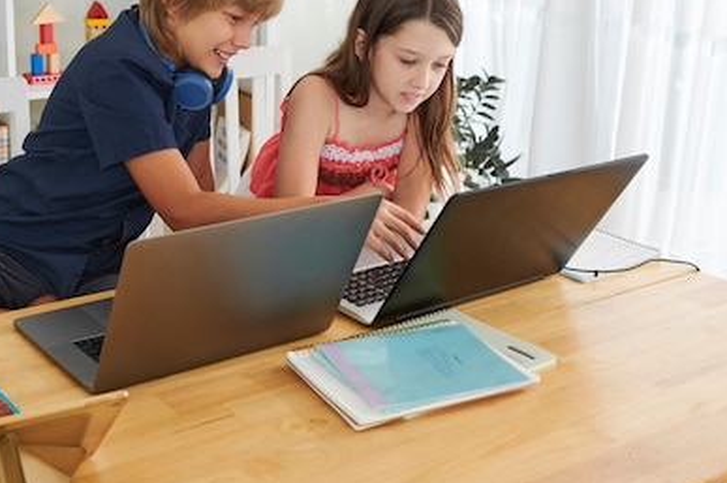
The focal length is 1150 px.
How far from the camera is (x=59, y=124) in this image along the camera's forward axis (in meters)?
1.86

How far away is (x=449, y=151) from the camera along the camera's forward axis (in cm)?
204

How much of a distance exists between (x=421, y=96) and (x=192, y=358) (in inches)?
30.4

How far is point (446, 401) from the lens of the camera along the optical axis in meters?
1.27

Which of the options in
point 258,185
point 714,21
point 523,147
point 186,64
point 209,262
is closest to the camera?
point 209,262

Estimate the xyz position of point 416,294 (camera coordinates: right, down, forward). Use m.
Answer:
(0.07, 0.07, 1.49)

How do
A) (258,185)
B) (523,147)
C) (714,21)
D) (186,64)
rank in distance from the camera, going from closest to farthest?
(186,64)
(258,185)
(714,21)
(523,147)

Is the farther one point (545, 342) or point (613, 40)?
point (613, 40)

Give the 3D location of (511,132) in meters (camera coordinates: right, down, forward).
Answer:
(0.40, -0.30, 3.17)

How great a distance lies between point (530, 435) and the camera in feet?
4.08

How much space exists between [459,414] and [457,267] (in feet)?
0.89

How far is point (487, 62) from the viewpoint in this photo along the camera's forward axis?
3.21 meters

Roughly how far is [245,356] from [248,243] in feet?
0.64

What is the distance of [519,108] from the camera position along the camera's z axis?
10.3ft

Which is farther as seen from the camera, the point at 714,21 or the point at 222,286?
the point at 714,21

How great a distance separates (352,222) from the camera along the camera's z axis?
1337mm

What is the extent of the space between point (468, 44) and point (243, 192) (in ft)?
4.11

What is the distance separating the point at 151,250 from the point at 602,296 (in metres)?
0.75

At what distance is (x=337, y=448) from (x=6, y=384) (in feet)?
1.24

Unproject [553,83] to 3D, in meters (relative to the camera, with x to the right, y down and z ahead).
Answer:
(0.48, -0.40, 2.95)

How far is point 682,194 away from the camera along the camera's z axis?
8.81ft

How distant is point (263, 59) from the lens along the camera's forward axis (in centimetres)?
239

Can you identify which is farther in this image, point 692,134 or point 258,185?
point 692,134
